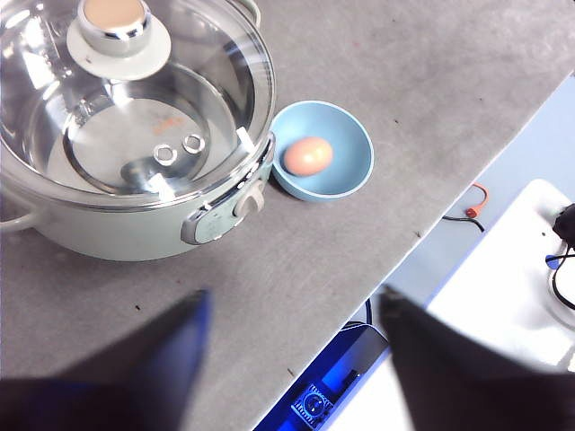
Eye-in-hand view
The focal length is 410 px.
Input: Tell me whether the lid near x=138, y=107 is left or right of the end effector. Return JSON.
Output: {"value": "left"}
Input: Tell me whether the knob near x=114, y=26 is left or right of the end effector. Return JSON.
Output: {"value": "left"}
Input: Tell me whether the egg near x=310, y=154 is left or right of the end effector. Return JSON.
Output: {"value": "right"}
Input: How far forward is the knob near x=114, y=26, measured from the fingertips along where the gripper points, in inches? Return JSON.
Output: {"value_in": 7.5}
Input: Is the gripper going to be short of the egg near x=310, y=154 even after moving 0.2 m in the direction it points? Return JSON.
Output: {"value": true}
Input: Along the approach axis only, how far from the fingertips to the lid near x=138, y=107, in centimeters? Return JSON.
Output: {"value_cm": 32.4}
